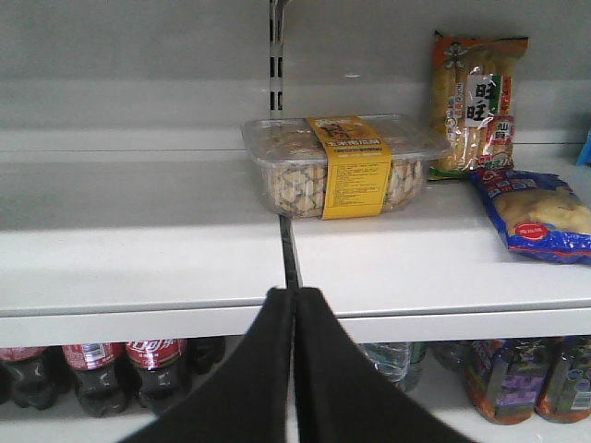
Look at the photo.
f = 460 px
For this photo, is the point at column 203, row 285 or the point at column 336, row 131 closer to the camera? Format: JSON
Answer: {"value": "point at column 203, row 285"}
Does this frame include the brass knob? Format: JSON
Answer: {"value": false}
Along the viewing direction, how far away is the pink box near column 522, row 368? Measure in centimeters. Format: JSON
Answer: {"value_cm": null}
